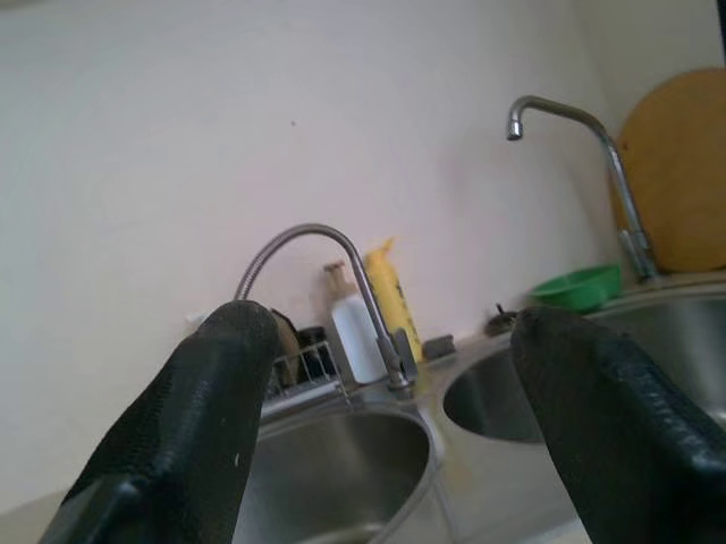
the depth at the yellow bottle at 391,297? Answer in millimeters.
Roughly 716 millimeters.
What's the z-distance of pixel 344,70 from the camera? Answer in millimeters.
Roughly 803 millimeters.
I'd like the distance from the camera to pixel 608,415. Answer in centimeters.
Roughly 6.8 centimeters.
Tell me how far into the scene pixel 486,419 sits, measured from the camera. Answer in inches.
Roughly 23.4 inches.
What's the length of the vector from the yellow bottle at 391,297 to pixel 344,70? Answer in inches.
Roughly 16.0 inches.
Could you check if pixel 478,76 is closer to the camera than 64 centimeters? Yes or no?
No.
